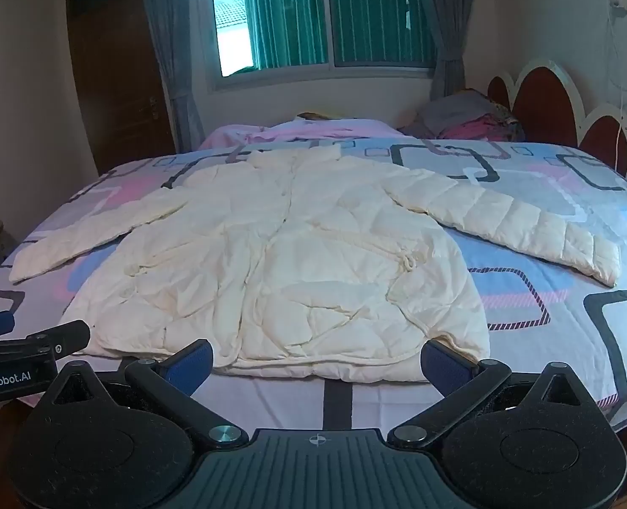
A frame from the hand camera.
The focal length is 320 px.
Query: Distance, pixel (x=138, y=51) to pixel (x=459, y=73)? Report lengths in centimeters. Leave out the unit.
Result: 227.8
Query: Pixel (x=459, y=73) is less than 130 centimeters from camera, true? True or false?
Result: False.
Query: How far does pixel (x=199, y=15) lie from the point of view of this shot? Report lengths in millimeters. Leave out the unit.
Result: 1617
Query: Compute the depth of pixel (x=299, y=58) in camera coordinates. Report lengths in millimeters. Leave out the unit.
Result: 1889
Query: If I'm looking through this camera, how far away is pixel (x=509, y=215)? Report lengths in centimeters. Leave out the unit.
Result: 44.4
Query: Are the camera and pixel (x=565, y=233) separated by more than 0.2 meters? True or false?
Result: True.
